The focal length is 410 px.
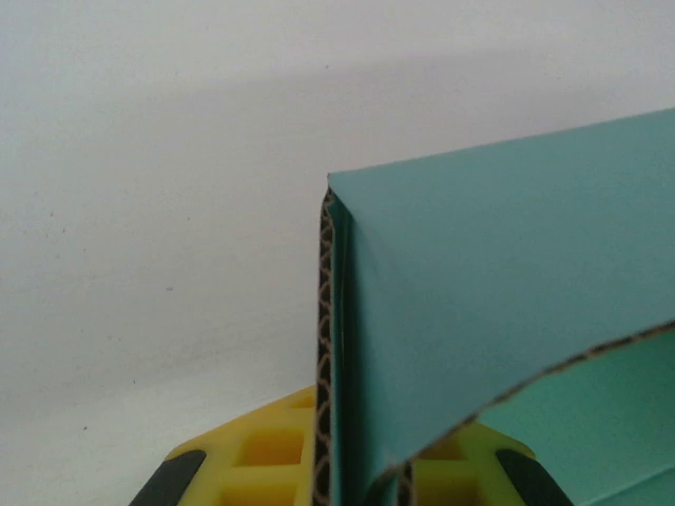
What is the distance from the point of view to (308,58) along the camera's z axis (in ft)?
0.762

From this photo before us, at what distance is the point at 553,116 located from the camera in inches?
10.09

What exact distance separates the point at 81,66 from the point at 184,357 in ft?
0.504

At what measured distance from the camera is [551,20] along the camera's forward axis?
0.281 m

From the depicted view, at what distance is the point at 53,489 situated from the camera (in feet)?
0.510

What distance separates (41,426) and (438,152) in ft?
0.738

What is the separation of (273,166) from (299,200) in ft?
0.073

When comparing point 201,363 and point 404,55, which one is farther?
point 404,55

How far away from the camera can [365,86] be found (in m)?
0.235

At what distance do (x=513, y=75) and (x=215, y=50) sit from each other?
0.181m

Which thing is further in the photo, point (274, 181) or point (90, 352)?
point (274, 181)

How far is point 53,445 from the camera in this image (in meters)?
0.159

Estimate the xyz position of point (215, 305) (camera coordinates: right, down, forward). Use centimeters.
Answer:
(-5.3, 2.3, 18.6)

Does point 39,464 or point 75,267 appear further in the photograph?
point 75,267

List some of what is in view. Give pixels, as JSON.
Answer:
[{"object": "paper box", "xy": [496, 284]}]

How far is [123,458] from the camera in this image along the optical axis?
16.3cm

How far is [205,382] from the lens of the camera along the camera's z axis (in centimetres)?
17.6

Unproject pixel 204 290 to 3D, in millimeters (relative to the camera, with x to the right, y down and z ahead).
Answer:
(-59, 17, 186)
